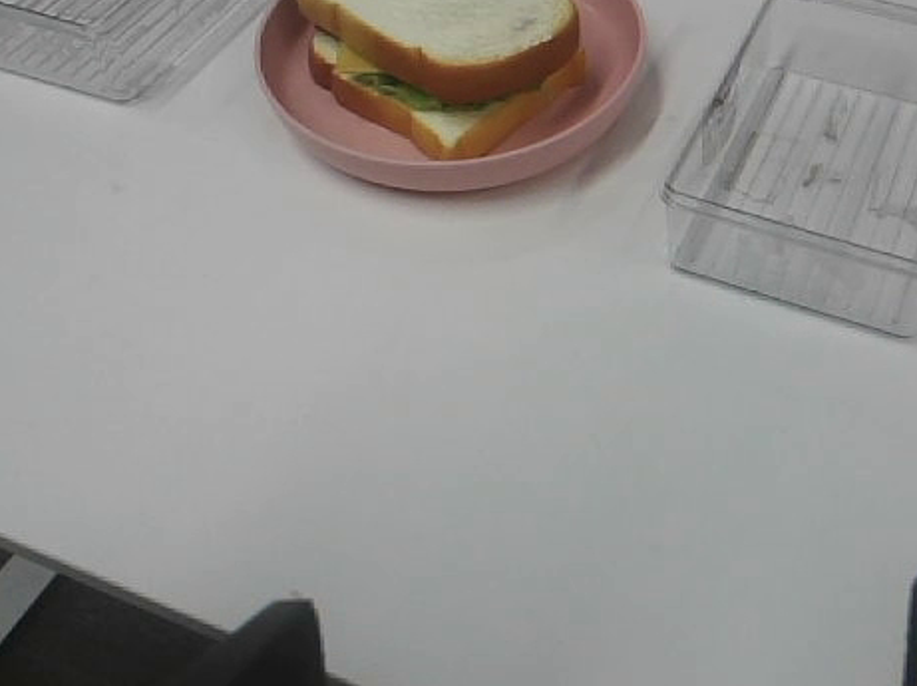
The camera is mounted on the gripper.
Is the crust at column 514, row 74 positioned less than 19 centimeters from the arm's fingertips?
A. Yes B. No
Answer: B
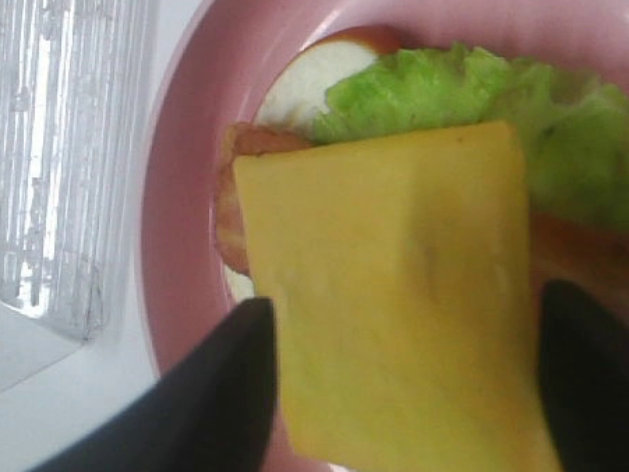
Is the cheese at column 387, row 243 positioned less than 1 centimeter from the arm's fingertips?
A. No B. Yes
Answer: A
